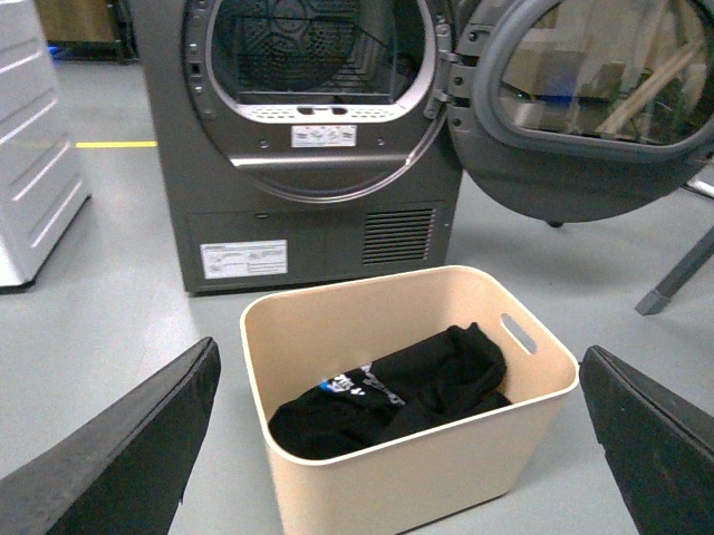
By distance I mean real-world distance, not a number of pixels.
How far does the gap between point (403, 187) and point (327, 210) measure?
0.169 m

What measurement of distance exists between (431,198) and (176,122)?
531mm

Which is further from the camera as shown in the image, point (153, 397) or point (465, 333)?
point (465, 333)

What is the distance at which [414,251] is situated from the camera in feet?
3.430

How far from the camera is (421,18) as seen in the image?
2.835 feet

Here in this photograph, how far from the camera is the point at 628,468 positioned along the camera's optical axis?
0.083m

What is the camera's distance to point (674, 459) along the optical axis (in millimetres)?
74

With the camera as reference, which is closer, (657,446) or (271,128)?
(657,446)

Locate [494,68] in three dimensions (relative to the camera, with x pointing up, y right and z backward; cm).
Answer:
(36.4, 24.5, -78.4)

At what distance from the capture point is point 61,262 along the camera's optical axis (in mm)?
1055

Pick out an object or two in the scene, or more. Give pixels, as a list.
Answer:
- white cabinet (34, 167)
- hamper (424, 474)

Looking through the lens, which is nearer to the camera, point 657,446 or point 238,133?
point 657,446

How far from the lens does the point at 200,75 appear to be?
76.7cm

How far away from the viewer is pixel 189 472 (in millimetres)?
86

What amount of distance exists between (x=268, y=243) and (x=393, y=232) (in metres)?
0.277

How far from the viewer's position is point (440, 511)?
56.0 centimetres

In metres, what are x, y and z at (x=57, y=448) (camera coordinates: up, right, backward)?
(-0.026, -0.044, -0.065)

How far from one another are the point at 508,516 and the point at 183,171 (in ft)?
2.549
